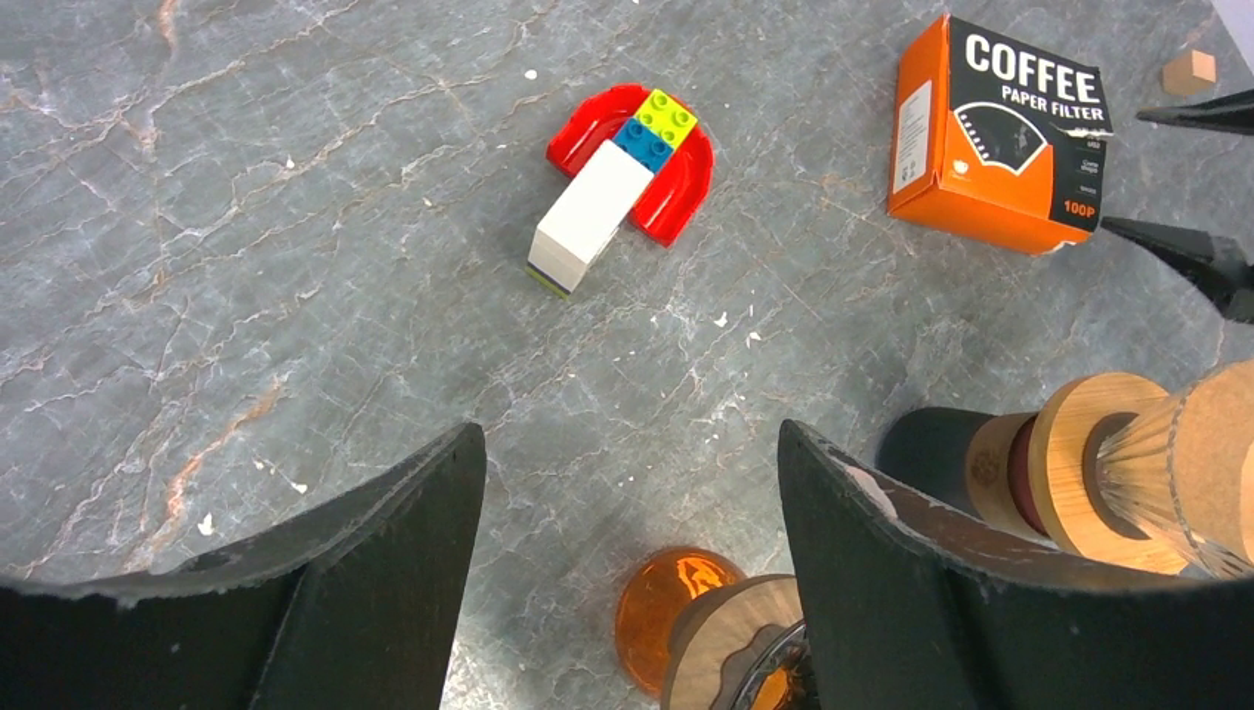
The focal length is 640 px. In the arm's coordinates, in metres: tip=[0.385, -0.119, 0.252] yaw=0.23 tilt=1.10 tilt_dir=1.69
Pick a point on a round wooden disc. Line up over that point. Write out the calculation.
Round wooden disc: pixel (1112, 392)
Spot straight below the gripper: (545, 470)
Gap right in the image ≈ 0.262 m
Gap up in the image ≈ 0.032 m
Image right, in the arm's axes = (cos(yaw), sin(yaw)) = (cos(0.23), sin(0.23)) = (0.974, 0.228)
Image up, in the arm's axes = (-sin(yaw), cos(yaw)) = (-0.228, 0.974)
Move = gap right · image right + gap up · image up = 0.262 · (0.974, 0.228) + 0.032 · (-0.228, 0.974) = (0.248, 0.091) m
Goal = tip + move = (0.385, -0.119) + (0.248, 0.091) = (0.633, -0.028) m
Distance to move = √(0.248² + 0.091²) = 0.264 m
Lined up before moving (within 0.02 m)? 0.264 ≥ 0.02, so no
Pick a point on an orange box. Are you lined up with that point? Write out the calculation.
Orange box: pixel (1003, 117)
Spot straight below the gripper: (545, 470)
Gap right in the image ≈ 0.303 m
Gap up in the image ≈ 0.236 m
Image right, in the arm's axes = (cos(yaw), sin(yaw)) = (cos(0.23), sin(0.23)) = (0.974, 0.228)
Image up, in the arm's axes = (-sin(yaw), cos(yaw)) = (-0.228, 0.974)
Move = gap right · image right + gap up · image up = 0.303 · (0.974, 0.228) + 0.236 · (-0.228, 0.974) = (0.241, 0.299) m
Goal = tip + move = (0.385, -0.119) + (0.241, 0.299) = (0.626, 0.180) m
Distance to move = √(0.241² + 0.299²) = 0.384 m
Lined up (within 0.02 m)? 0.384 ≥ 0.02, so no
